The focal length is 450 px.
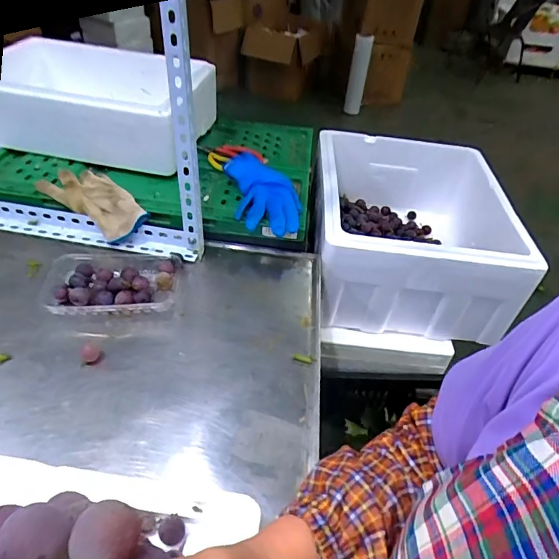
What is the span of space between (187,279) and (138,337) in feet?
0.40

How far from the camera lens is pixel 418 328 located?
2.721 ft

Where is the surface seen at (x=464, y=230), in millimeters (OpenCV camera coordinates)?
(421, -111, 1017)

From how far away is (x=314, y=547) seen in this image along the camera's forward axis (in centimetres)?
29.4

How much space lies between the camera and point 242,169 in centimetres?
77.4

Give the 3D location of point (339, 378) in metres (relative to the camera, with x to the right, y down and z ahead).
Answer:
(0.112, 0.185, 0.839)

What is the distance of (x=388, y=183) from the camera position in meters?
1.01

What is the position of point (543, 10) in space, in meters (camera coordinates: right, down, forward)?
(1.042, -1.062, 1.767)

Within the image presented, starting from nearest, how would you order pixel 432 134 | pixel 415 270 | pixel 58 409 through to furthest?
pixel 58 409
pixel 415 270
pixel 432 134

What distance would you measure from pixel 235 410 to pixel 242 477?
81 mm

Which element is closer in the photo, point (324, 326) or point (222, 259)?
point (222, 259)

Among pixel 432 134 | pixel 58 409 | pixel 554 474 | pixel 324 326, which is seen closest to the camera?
pixel 554 474

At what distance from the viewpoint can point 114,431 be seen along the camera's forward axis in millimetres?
505

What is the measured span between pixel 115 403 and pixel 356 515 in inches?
13.17

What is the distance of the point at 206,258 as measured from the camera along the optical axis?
0.72 metres

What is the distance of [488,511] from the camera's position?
19.4 cm

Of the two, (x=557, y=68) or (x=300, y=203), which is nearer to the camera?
(x=300, y=203)

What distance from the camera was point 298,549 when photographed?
11.37 inches

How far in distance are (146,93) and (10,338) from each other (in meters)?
0.59

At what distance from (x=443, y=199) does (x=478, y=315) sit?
1.157 ft

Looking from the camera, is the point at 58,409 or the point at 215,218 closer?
the point at 58,409

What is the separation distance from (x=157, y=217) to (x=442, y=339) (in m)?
0.56

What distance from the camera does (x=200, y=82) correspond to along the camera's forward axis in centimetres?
85.7
